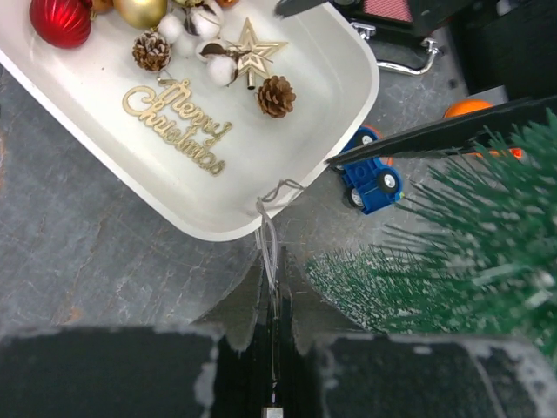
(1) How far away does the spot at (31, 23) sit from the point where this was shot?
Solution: approximately 39.5cm
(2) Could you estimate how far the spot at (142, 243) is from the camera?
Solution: approximately 41.6cm
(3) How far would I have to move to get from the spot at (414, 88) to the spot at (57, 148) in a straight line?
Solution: approximately 43.6cm
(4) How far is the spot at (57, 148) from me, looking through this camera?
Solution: approximately 41.7cm
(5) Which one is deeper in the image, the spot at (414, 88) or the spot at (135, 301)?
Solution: the spot at (414, 88)
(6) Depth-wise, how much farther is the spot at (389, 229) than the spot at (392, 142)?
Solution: approximately 26.4cm
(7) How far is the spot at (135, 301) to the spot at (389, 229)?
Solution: approximately 30.3cm
